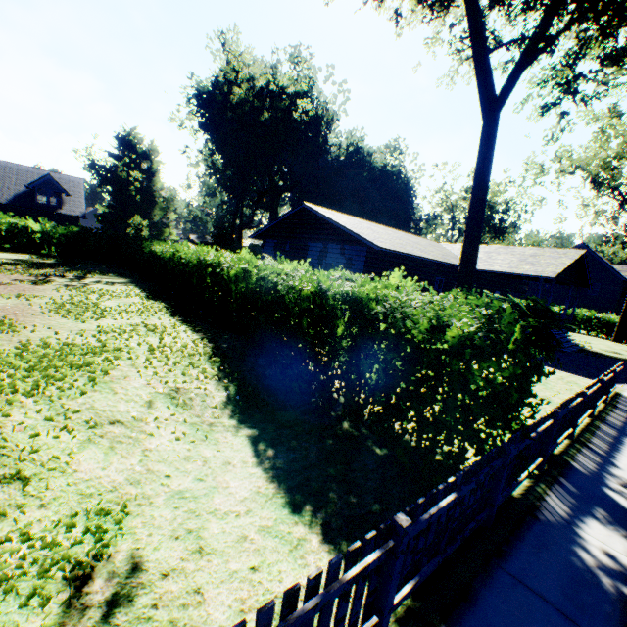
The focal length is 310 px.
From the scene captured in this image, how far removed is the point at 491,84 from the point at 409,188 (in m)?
47.2

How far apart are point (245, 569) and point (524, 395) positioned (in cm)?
417

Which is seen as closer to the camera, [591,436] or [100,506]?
[100,506]

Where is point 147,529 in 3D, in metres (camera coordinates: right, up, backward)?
(-1.96, -2.55, -3.70)

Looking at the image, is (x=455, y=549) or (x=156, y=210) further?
(x=156, y=210)

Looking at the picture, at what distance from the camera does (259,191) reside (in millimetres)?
57562

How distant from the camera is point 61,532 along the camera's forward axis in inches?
138

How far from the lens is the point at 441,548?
11.9 feet

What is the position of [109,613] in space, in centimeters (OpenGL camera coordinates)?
(-184, -271, -283)

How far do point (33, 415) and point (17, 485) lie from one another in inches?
42.9

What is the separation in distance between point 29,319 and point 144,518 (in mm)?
6993

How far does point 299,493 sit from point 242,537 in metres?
1.07

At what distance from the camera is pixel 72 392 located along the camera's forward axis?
5.09 meters

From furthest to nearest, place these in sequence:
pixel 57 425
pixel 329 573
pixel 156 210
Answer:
pixel 156 210 → pixel 57 425 → pixel 329 573

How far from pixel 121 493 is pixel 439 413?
4.44 meters

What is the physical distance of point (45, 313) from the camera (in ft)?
28.1

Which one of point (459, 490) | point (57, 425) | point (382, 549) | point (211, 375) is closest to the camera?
point (382, 549)

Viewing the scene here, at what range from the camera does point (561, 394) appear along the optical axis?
11.3m

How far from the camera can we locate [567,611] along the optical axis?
3.37 meters

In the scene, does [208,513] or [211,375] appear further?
[211,375]

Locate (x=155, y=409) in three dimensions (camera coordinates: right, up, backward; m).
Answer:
(-2.75, -1.68, -5.46)

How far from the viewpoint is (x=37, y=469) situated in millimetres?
3924

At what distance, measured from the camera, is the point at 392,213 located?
56062mm
